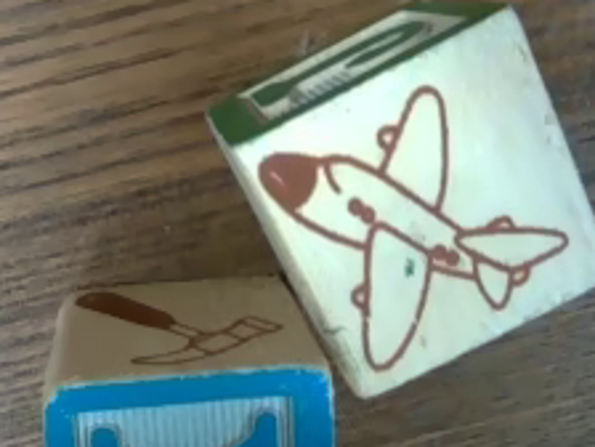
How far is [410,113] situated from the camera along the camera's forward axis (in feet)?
0.270

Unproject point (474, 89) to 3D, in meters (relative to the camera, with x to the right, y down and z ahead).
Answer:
(0.016, -0.012, 0.083)

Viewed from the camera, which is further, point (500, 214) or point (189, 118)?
point (189, 118)

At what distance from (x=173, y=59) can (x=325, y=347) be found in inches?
1.65

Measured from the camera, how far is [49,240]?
11.1cm

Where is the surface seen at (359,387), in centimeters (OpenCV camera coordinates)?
(0.6, 1.7, 9.0)

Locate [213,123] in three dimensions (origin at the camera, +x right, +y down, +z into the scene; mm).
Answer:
(-10, -11, 99)

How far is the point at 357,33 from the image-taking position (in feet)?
0.358

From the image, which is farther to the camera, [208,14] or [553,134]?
[208,14]

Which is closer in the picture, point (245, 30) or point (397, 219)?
point (397, 219)

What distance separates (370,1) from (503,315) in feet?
0.144

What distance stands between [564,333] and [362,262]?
0.053 meters

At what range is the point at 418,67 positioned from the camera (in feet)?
0.266

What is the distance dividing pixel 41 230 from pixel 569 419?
0.265 ft

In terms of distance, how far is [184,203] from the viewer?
0.112 meters

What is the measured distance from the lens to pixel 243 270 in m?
0.116

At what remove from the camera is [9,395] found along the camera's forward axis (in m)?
0.115

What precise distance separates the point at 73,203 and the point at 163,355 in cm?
2.9

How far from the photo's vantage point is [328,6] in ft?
0.359

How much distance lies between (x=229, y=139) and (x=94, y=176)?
0.031 m

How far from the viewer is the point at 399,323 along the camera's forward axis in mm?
89
